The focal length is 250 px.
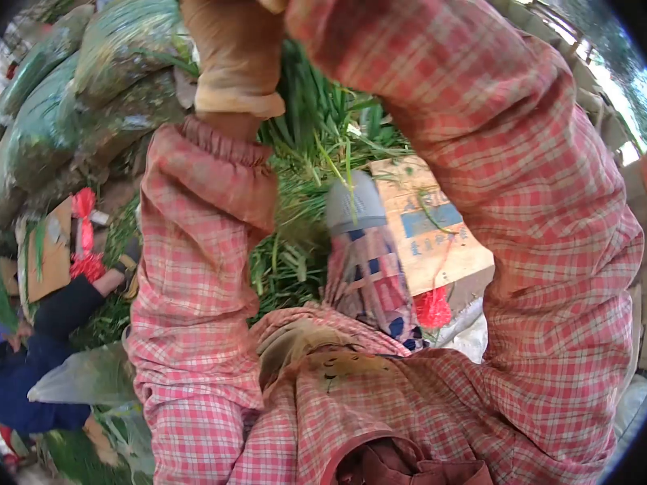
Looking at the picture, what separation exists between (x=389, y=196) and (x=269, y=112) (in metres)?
0.474

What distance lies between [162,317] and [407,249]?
49.5 centimetres

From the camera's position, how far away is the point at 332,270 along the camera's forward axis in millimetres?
453

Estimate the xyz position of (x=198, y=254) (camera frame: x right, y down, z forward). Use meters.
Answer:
(-0.076, 0.007, 0.138)

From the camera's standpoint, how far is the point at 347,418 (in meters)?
0.145

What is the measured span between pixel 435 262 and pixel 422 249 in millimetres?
42

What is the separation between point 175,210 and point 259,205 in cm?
4.8

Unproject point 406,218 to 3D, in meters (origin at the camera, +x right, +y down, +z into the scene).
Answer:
(0.190, -0.055, 0.549)

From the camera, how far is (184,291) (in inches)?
5.48

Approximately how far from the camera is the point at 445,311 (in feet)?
1.927

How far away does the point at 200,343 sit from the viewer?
14.2 centimetres

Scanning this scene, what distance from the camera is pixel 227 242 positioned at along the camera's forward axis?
140mm

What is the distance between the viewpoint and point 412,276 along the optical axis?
1.703 ft

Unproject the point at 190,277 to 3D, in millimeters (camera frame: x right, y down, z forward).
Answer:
(-83, 22, 139)

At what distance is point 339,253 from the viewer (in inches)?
16.95

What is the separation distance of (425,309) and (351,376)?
0.441m

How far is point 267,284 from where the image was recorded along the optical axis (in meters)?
0.572
